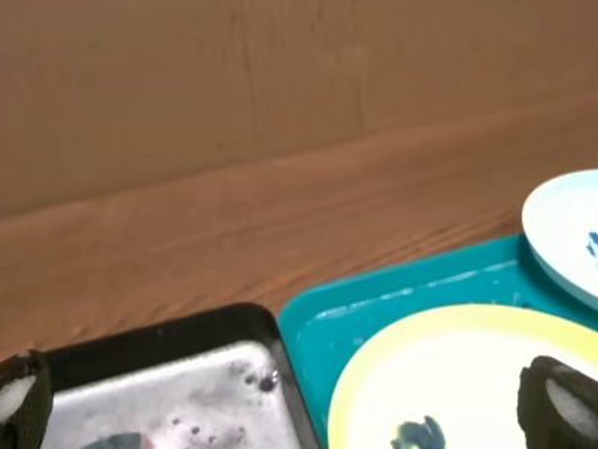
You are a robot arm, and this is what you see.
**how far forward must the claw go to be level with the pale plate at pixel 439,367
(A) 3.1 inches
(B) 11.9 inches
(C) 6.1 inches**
C

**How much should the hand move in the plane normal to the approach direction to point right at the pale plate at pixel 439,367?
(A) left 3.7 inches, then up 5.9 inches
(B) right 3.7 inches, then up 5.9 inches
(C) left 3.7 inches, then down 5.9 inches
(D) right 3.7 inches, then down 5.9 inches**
D

